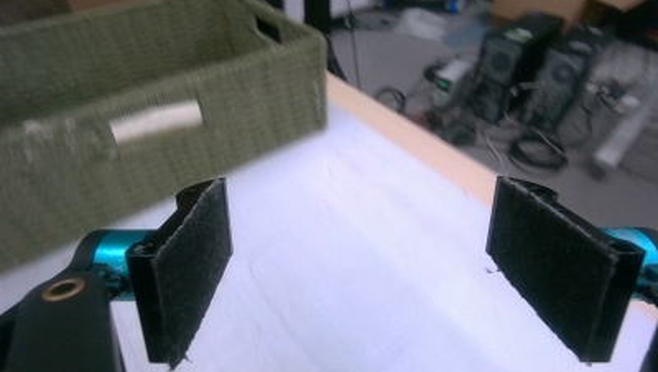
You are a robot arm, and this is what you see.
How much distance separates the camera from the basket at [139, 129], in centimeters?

roughly 33.0 cm

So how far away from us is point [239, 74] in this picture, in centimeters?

roughly 34.9 cm

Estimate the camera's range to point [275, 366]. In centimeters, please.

roughly 26.0 cm

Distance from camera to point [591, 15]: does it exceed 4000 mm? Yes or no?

no

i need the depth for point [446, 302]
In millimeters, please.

roughly 297 mm

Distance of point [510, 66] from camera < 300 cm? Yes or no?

yes

